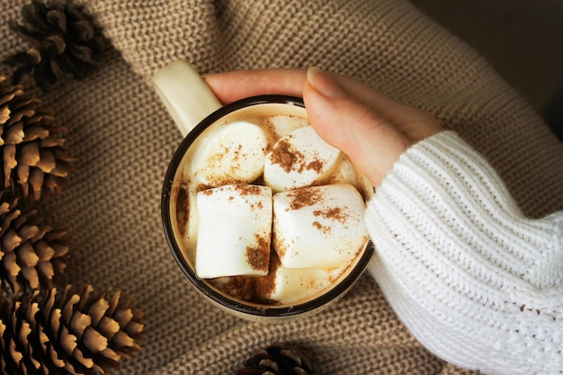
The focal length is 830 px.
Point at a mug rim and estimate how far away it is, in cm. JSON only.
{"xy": [191, 271], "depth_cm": 32.8}
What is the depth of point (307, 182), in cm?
33.9
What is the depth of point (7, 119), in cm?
36.3
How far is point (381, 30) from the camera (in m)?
0.42
